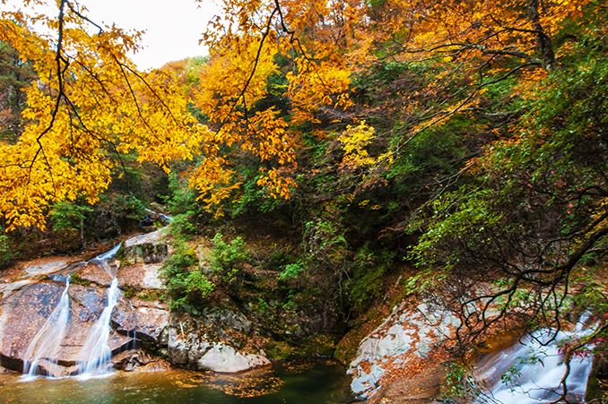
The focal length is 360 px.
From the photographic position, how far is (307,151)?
11.9 m

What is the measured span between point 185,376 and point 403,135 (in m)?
8.03

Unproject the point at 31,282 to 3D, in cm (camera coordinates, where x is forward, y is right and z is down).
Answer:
(1084, -992, 290)

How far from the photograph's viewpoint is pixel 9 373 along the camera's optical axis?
8452 millimetres

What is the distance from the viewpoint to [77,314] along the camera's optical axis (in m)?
10.1

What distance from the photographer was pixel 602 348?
4662mm

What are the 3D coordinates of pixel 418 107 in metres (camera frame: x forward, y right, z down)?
(8.06, 2.09, -1.83)

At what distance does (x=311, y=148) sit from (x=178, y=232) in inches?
221

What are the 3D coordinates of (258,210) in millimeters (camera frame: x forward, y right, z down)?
(13191, -1939, 384)

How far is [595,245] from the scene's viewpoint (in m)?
5.12

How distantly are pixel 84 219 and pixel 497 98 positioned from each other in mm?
15284

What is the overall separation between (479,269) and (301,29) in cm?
348

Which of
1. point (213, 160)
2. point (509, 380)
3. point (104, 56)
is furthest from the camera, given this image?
point (509, 380)

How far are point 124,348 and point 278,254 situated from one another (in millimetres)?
5877

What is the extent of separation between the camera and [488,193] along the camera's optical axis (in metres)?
4.63

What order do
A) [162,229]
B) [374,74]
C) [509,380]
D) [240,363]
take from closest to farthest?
[509,380] < [240,363] < [374,74] < [162,229]

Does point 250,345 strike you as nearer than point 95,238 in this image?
Yes

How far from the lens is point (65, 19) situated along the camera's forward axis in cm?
304

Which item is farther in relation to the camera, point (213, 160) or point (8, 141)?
point (8, 141)

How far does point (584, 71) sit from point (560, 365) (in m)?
4.90

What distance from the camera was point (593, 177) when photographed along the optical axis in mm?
4274

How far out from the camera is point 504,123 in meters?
6.44

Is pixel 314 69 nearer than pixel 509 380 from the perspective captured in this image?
Yes
